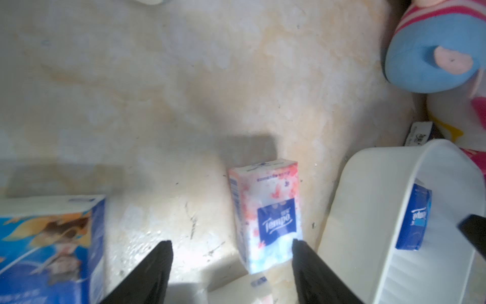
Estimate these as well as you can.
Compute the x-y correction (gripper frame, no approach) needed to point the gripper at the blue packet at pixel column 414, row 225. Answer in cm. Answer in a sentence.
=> It's 17.6 cm to the right and 4.7 cm down in the gripper's frame.
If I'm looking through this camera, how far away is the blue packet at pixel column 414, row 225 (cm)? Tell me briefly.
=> Maybe 16.7 cm.
